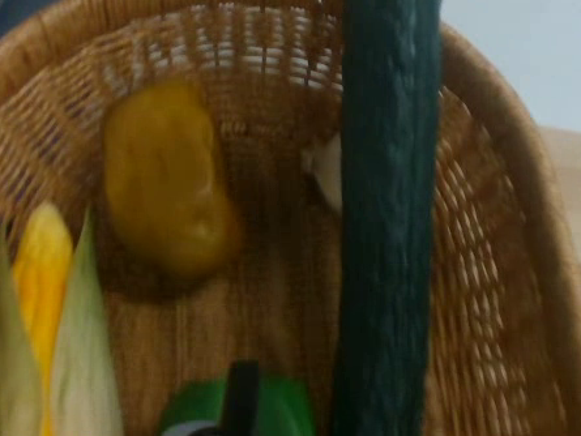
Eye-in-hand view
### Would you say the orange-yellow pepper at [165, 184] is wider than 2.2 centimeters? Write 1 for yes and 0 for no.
1

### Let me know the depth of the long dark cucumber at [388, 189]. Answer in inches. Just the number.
11.4

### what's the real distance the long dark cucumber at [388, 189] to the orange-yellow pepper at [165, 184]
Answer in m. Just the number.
0.098

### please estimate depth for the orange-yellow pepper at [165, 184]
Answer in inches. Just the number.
13.0

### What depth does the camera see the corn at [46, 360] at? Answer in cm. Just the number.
31.6

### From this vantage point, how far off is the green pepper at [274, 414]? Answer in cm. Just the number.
31.9

